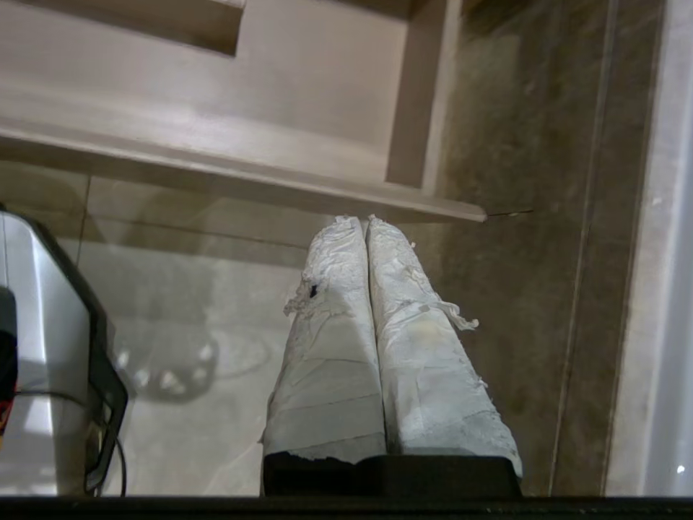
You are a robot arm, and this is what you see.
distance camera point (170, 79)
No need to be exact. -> Its depth is about 22 inches.
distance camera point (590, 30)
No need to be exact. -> Its depth is about 20 inches.
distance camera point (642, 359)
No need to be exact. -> Its depth is about 17 inches.
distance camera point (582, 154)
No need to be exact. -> Its depth is about 20 inches.
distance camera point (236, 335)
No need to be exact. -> Its depth is about 33 inches.
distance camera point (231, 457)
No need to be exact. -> Its depth is about 34 inches.
